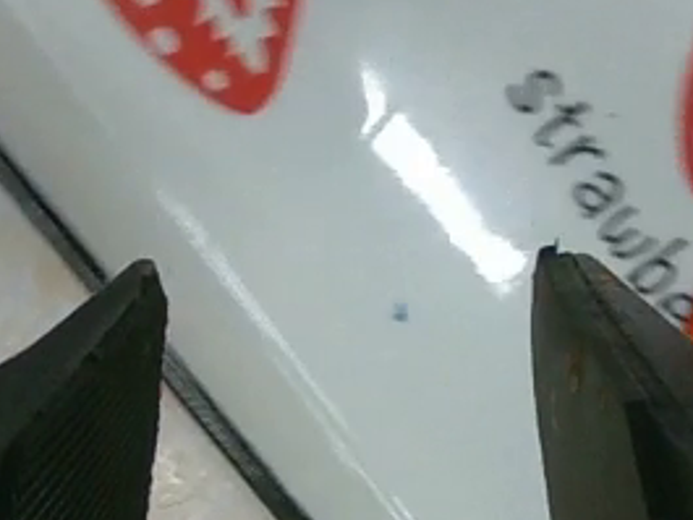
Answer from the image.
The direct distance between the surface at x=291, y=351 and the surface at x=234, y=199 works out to 39 millimetres.
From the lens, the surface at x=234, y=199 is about 254 millimetres away.
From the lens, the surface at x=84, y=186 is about 249 millimetres away.
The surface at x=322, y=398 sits 274 millimetres from the camera.
